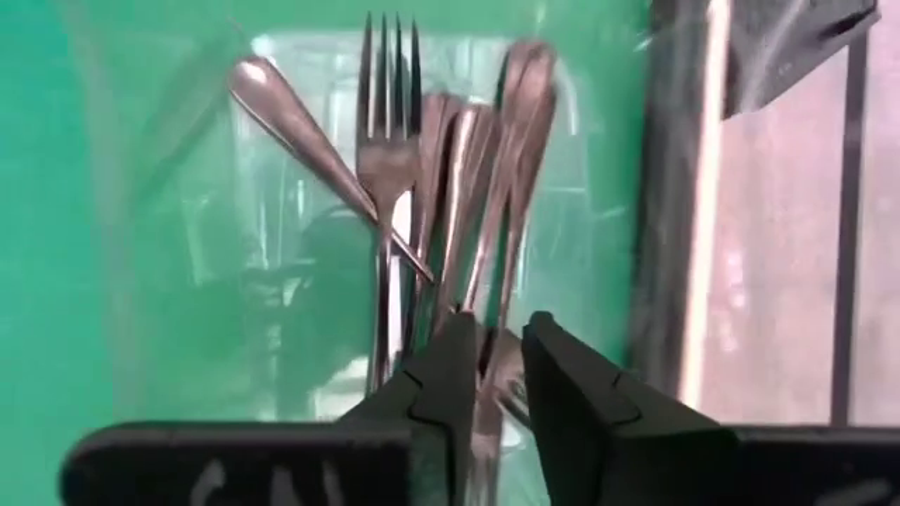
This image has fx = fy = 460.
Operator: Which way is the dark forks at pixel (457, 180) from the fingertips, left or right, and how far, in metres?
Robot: It comes to 0.010 metres left.
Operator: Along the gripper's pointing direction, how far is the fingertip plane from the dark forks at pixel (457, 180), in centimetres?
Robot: Still 8.7 centimetres.
